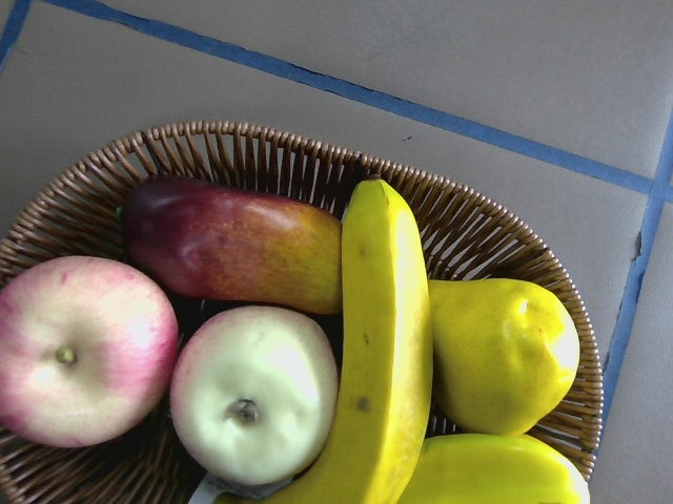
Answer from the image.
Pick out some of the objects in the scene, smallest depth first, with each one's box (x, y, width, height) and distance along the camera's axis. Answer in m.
- yellow fruit: [263, 180, 169, 324], 0.190 m
- pink apple: [0, 256, 178, 191], 0.195 m
- pink apple: [170, 306, 169, 179], 0.198 m
- yellow fruit: [429, 278, 150, 157], 0.202 m
- yellow fruit: [399, 434, 191, 70], 0.209 m
- brown wicker basket: [0, 121, 603, 383], 0.259 m

